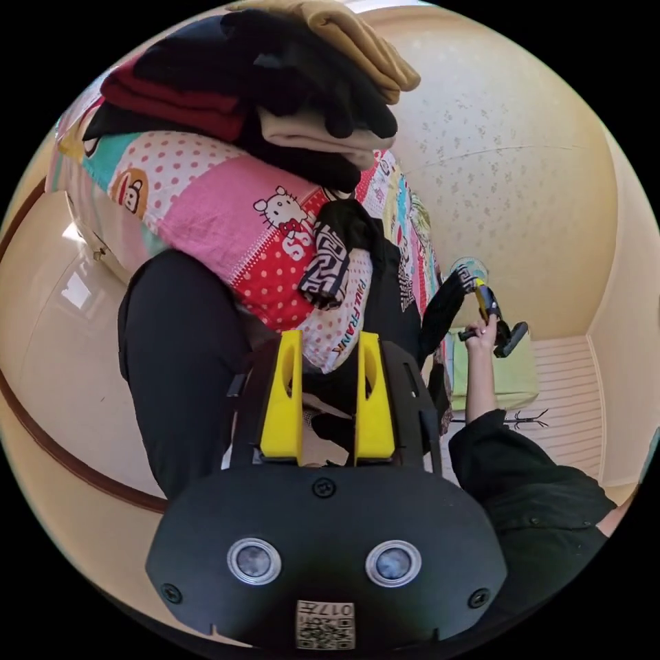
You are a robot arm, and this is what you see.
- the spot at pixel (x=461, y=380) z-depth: 2.341 m
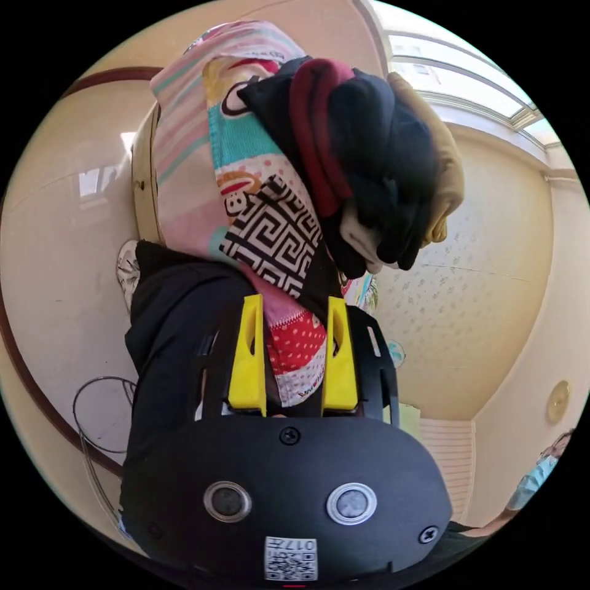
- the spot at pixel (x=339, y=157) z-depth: 0.182 m
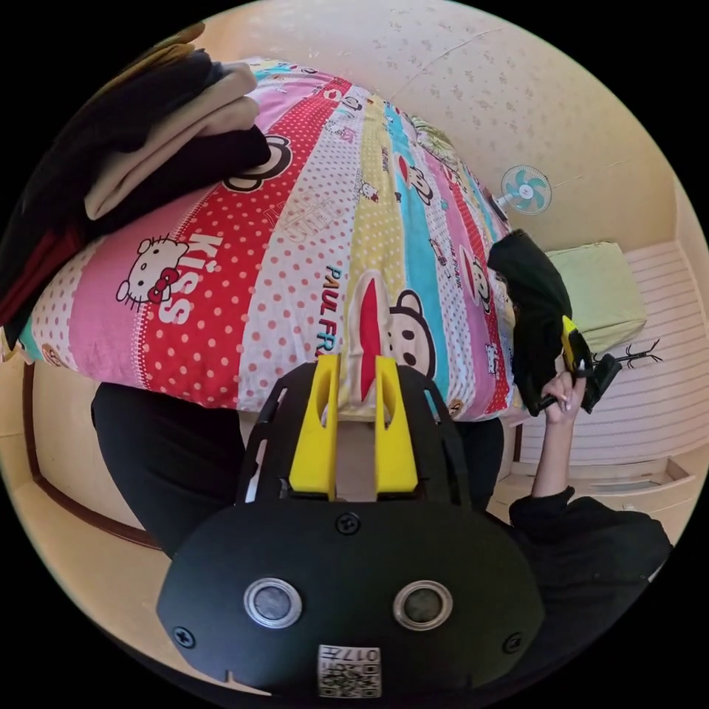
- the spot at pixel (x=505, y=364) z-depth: 0.639 m
